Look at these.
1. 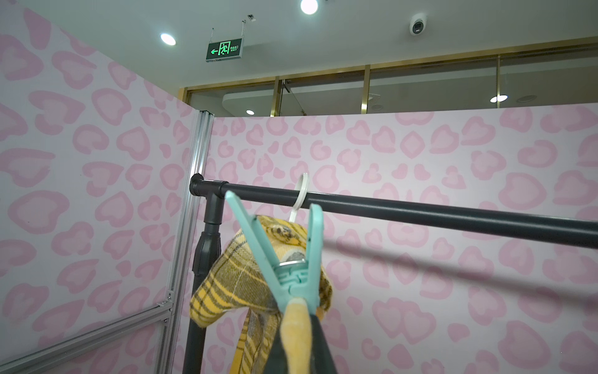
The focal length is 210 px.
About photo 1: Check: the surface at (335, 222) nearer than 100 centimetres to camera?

Yes

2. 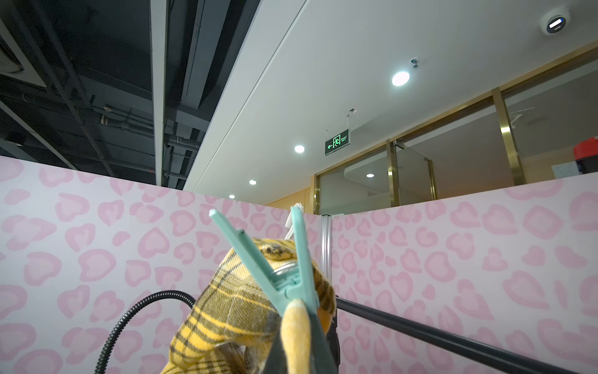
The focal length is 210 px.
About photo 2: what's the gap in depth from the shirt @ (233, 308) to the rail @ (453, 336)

Around 12.6 centimetres, I think.

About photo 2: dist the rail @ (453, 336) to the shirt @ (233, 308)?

~27.3 centimetres

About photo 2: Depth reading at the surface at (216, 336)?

About 12.5 centimetres from the camera.

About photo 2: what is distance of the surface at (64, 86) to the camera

The depth is 214.2 centimetres.

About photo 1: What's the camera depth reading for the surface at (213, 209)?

I'd say 28.2 centimetres.

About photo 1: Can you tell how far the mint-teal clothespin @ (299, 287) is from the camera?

Maybe 8.8 centimetres.

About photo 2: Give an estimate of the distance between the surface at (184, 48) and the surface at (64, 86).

My estimate is 125.7 centimetres.

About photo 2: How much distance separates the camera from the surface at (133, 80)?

240.1 centimetres.

